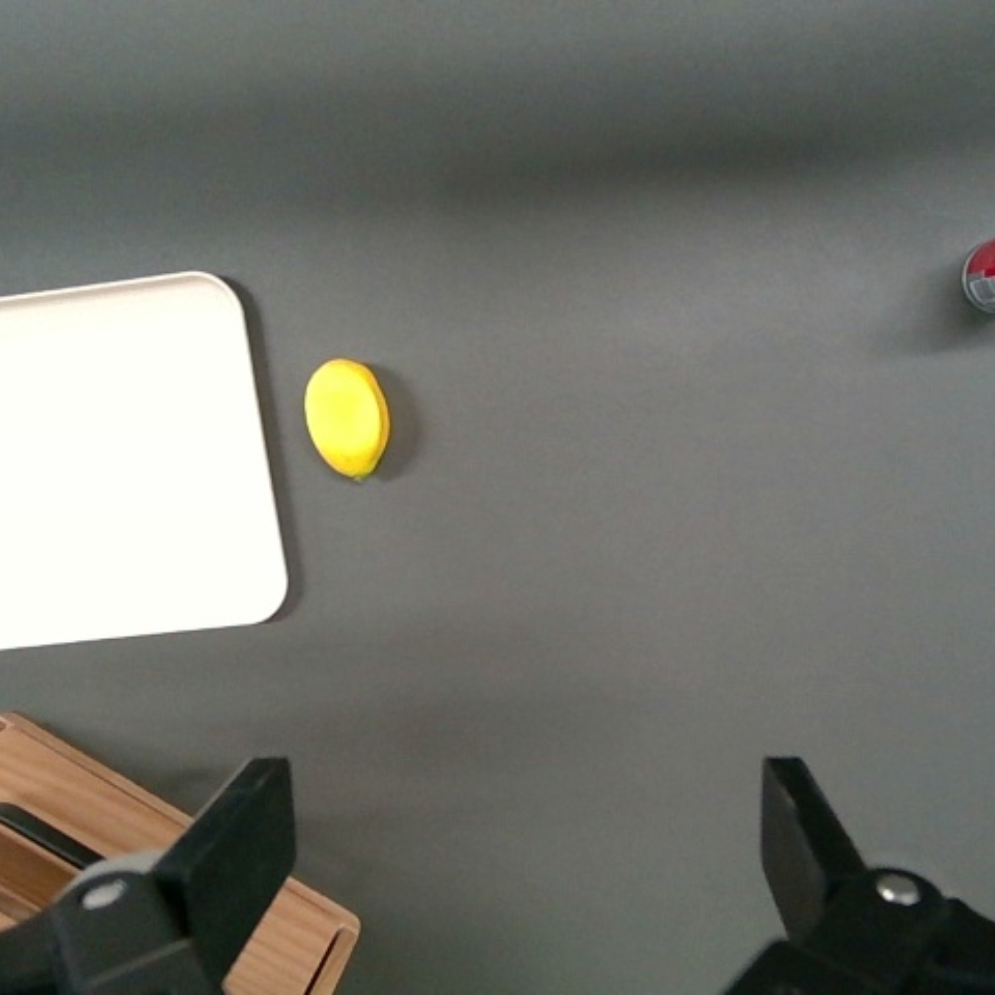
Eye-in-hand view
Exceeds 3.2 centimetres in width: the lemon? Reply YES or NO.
YES
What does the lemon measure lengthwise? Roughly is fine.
About 8 centimetres, I think.
